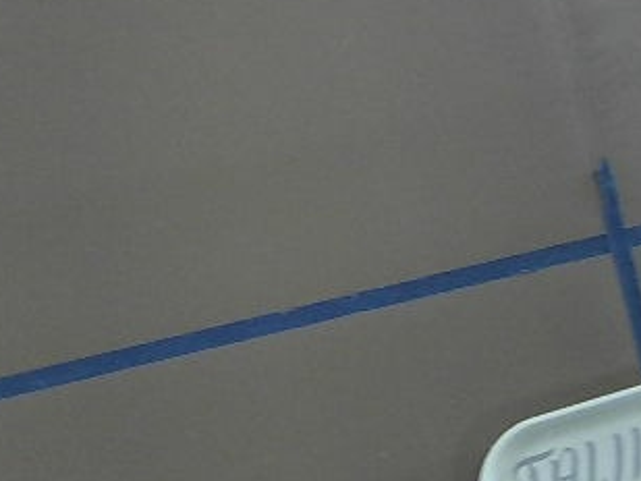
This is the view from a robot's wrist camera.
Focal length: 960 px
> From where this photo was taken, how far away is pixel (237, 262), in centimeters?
47.1
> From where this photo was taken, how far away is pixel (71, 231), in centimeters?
47.6
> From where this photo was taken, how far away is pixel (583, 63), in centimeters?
47.6
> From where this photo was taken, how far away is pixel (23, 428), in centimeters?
46.6
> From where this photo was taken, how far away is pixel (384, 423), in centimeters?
45.8
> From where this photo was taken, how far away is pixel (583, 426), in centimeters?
45.1
